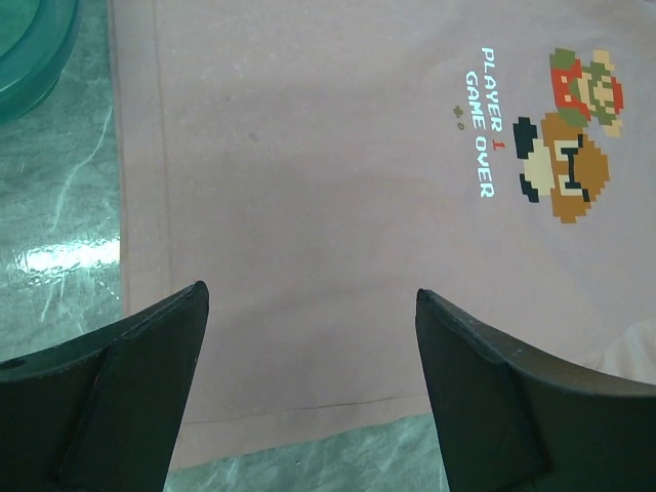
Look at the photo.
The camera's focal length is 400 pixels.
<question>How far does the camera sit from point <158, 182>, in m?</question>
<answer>0.272</answer>
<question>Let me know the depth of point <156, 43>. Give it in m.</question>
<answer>0.280</answer>
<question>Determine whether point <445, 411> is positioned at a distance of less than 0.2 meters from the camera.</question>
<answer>Yes</answer>
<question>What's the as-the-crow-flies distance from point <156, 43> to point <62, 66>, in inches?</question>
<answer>4.0</answer>
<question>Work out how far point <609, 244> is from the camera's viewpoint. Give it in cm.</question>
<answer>39.6</answer>
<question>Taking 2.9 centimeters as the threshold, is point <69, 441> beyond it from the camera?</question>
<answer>Yes</answer>
